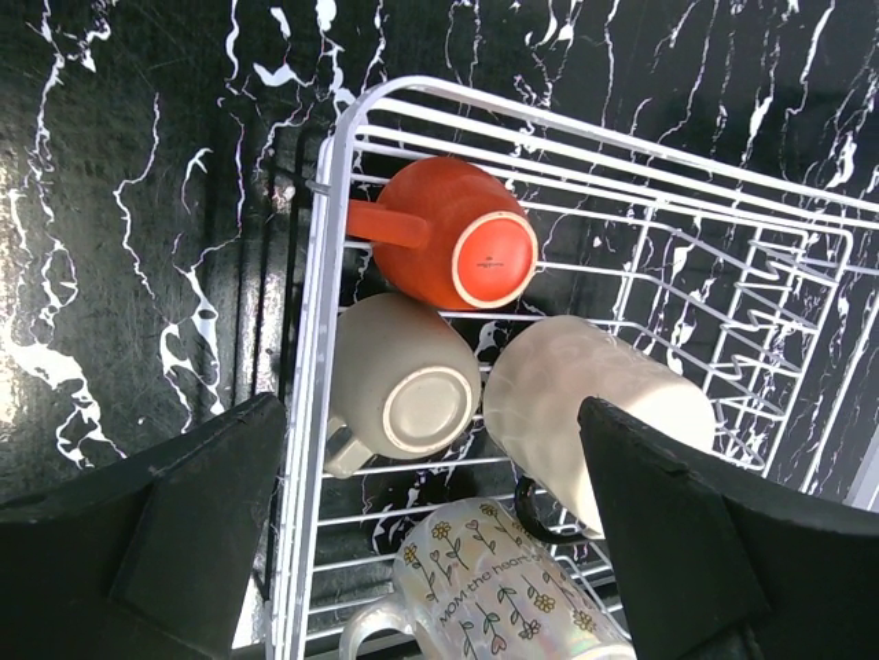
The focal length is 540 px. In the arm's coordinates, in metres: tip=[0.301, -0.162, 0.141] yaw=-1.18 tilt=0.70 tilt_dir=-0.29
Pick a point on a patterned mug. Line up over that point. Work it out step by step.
Patterned mug: at (481, 591)
Going straight down, the gripper lands at: (310, 293)
Gap right in the image ≈ 0.052 m
Gap up in the image ≈ -0.135 m
Image right, in the arm's axes = (cos(yaw), sin(yaw)) = (cos(-1.18), sin(-1.18)) = (0.381, -0.925)
Image up, in the arm's axes = (-sin(yaw), cos(yaw)) = (0.925, 0.381)
Move = gap right × image right + gap up × image up = 0.052 × (0.381, -0.925) + (-0.135) × (0.925, 0.381) = (-0.105, -0.100) m
Target = tip + move = (0.301, -0.162) + (-0.105, -0.100) = (0.196, -0.262) m
Length of the move = √((-0.105)² + (-0.100)²) = 0.145 m
Lined up already (within 0.02 m)? 0.145 ≥ 0.02, so no
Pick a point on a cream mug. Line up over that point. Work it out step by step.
Cream mug: at (407, 384)
Going straight down, the gripper lands at: (310, 293)
Gap right in the image ≈ 0.017 m
Gap up in the image ≈ -0.020 m
Image right, in the arm's axes = (cos(yaw), sin(yaw)) = (cos(-1.18), sin(-1.18)) = (0.381, -0.925)
Image up, in the arm's axes = (-sin(yaw), cos(yaw)) = (0.925, 0.381)
Move = gap right × image right + gap up × image up = 0.017 × (0.381, -0.925) + (-0.020) × (0.925, 0.381) = (-0.012, -0.023) m
Target = tip + move = (0.301, -0.162) + (-0.012, -0.023) = (0.289, -0.185) m
Length of the move = √((-0.012)² + (-0.023)²) = 0.026 m
Lined up already (within 0.02 m)? 0.026 ≥ 0.02, so no
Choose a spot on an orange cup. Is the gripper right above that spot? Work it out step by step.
Orange cup: at (453, 239)
Going straight down, the gripper lands at: (310, 293)
Gap right in the image ≈ 0.034 m
Gap up in the image ≈ 0.035 m
Image right, in the arm's axes = (cos(yaw), sin(yaw)) = (cos(-1.18), sin(-1.18)) = (0.381, -0.925)
Image up, in the arm's axes = (-sin(yaw), cos(yaw)) = (0.925, 0.381)
Move = gap right × image right + gap up × image up = 0.034 × (0.381, -0.925) + 0.035 × (0.925, 0.381) = (0.045, -0.018) m
Target = tip + move = (0.301, -0.162) + (0.045, -0.018) = (0.346, -0.180) m
Length of the move = √(0.045² + (-0.018)²) = 0.048 m
Lined up (within 0.02 m)? 0.048 ≥ 0.02, so no
